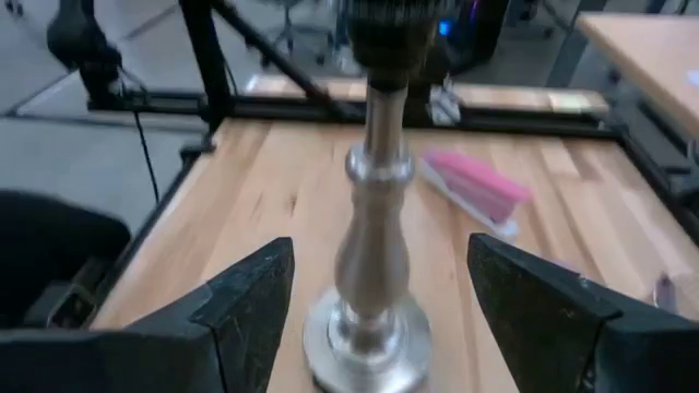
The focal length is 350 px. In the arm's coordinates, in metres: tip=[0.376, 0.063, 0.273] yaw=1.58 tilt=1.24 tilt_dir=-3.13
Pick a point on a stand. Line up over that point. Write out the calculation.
Stand: pixel (375, 240)
Going straight down, the gripper lands: below the image
Gap right in the image ≈ 0.007 m
Gap up in the image ≈ 0.084 m
Image right, in the arm's axes = (cos(yaw), sin(yaw)) = (cos(1.58), sin(1.58)) = (-0.009, 1.000)
Image up, in the arm's axes = (-sin(yaw), cos(yaw)) = (-1.000, -0.009)
Move = gap right × image right + gap up × image up = 0.007 × (-0.009, 1.000) + 0.084 × (-1.000, -0.009) = (-0.084, 0.006) m
Goal = tip + move = (0.376, 0.063) + (-0.084, 0.006) = (0.292, 0.069) m
Length of the move = √((-0.084)² + 0.006²) = 0.084 m
Lined up to begin with (within 0.02 m)? 0.084 ≥ 0.02, so no
